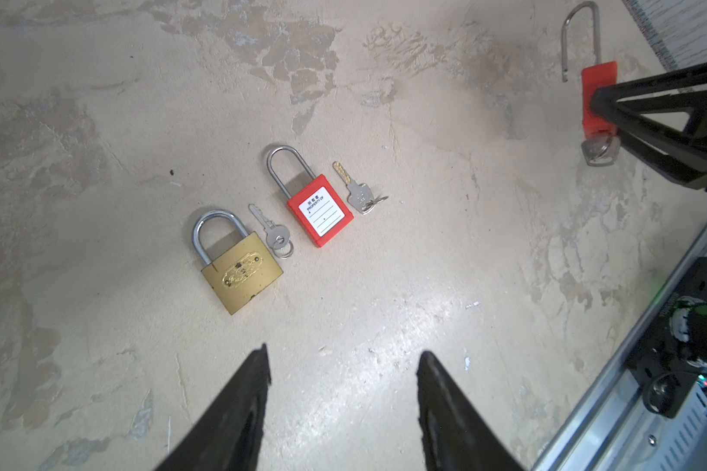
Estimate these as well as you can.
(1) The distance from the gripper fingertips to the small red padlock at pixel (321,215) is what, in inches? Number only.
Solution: 6.0
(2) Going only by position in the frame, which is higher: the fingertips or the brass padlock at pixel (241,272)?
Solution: the brass padlock at pixel (241,272)
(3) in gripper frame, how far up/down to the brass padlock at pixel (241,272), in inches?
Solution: 2.2 down
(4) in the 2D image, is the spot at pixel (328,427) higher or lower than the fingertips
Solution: lower
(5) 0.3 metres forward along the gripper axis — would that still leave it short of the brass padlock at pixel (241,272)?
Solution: nope
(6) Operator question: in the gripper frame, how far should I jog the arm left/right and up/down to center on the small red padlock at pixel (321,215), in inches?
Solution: 0.6 left, 1.2 down
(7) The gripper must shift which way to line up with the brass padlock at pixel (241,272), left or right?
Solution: left
